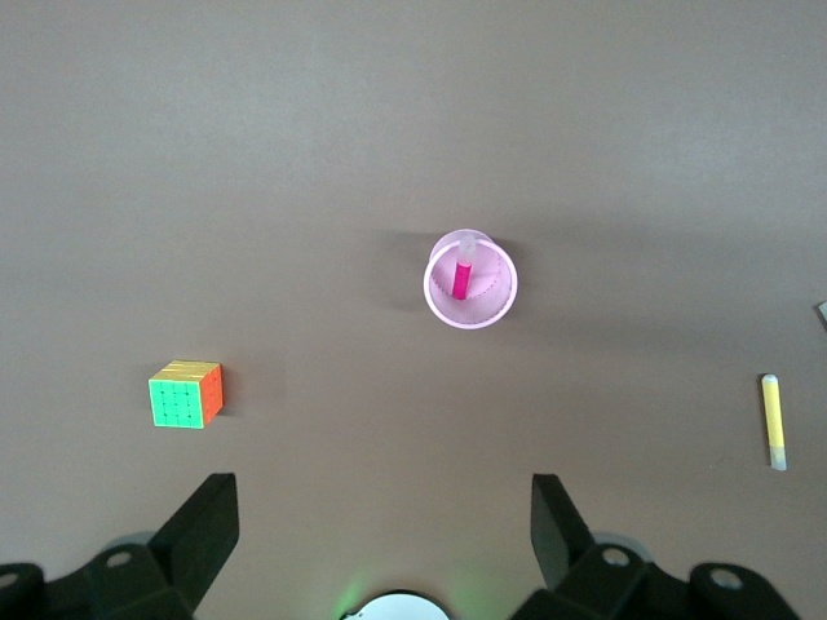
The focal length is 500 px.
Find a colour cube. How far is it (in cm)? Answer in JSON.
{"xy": [185, 393], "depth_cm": 57.1}
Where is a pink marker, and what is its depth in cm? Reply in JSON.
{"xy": [469, 244], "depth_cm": 45.8}
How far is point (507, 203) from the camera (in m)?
0.556
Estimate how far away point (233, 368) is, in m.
0.624
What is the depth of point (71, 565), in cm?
72.1
